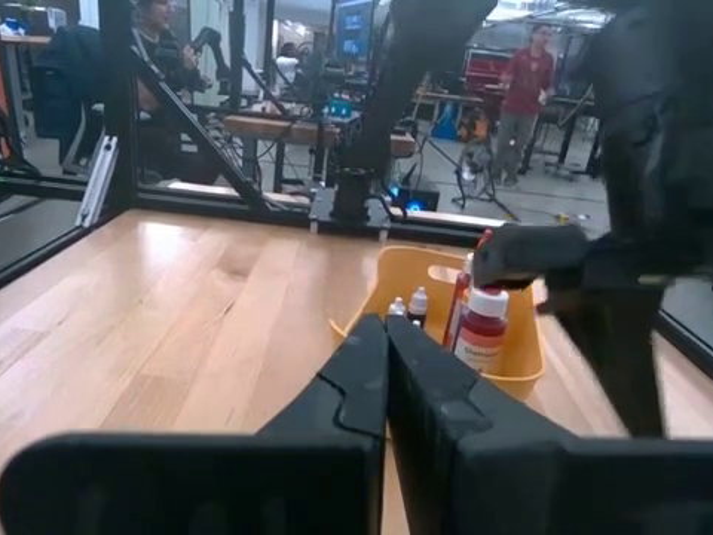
the surface at column 320, row 413 depth (from camera) ... 2.6 inches
depth to the surface at column 282, row 219 ... 29.9 inches
camera depth of the surface at column 352, row 234 ... 29.4 inches
lens-to-surface at column 327, row 330 distance ... 18.7 inches
3D distance between the surface at column 352, row 234 and the surface at column 282, row 219 ... 4.5 inches
depth reading for the surface at column 351, row 289 ... 22.5 inches
3D distance between the surface at column 351, row 289 and the surface at column 320, row 413 ... 20.0 inches
